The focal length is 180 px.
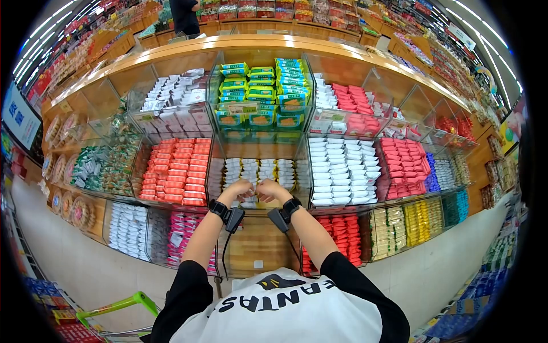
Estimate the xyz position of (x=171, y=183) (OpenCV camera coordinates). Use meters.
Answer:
(-0.288, 0.061, 0.483)

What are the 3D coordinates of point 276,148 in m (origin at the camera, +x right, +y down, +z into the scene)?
(0.046, -0.062, 0.737)

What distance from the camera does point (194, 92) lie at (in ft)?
1.536

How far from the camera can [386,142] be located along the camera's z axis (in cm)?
54.1

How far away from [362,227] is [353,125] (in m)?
0.429

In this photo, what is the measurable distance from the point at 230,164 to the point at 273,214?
0.318 meters

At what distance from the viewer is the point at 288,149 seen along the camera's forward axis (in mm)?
737

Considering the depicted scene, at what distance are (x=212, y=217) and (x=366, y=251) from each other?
657 mm

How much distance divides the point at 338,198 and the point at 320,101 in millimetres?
310

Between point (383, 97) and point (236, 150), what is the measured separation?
751 mm

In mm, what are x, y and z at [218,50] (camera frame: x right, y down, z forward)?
(-162, -387, 501)

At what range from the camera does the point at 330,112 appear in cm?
47.2

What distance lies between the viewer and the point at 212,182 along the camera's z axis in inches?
25.58

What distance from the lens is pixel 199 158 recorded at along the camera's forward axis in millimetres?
533

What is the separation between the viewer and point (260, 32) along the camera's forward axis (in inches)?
27.40

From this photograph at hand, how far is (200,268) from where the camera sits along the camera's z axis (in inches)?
12.26

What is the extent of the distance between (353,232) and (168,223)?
83.9 centimetres

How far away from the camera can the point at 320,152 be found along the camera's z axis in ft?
1.809
